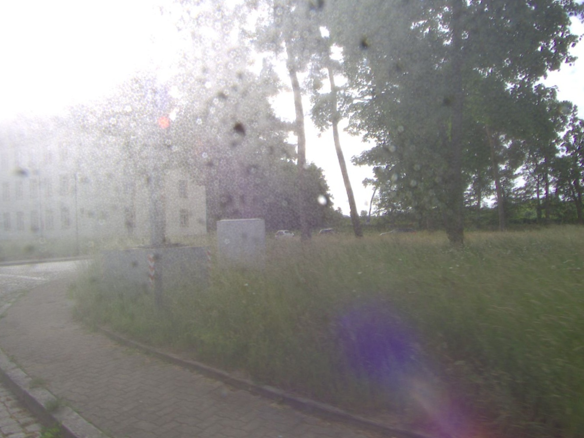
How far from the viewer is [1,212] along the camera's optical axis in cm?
5362

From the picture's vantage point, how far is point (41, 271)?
58.2 ft

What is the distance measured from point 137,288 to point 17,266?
16.9 m

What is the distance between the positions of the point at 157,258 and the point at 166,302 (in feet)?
1.99

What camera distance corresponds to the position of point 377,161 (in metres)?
18.8

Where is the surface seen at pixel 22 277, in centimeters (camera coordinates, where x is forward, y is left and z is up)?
(1554, 976, -204)

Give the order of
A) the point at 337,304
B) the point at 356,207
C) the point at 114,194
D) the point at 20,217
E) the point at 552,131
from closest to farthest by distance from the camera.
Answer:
1. the point at 337,304
2. the point at 552,131
3. the point at 356,207
4. the point at 114,194
5. the point at 20,217

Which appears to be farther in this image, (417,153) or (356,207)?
(356,207)

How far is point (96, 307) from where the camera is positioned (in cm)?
703

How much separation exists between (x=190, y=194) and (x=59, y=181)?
1506cm

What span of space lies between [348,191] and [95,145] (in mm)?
27484

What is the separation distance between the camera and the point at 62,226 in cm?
4731

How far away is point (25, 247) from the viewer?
2601cm

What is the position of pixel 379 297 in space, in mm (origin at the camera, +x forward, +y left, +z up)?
(4995, -1011, -874)

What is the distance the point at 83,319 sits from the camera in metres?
7.05

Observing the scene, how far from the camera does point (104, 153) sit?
4527 cm

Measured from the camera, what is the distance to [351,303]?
449 centimetres

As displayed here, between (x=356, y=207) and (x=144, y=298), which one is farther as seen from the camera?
(x=356, y=207)

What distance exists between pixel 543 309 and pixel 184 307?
418cm

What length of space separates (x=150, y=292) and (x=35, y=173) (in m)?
51.7

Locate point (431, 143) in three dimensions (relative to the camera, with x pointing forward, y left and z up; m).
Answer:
(16.53, -5.26, 2.72)

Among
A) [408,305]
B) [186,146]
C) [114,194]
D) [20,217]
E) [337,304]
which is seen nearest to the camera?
[408,305]

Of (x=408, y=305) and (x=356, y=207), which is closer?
(x=408, y=305)
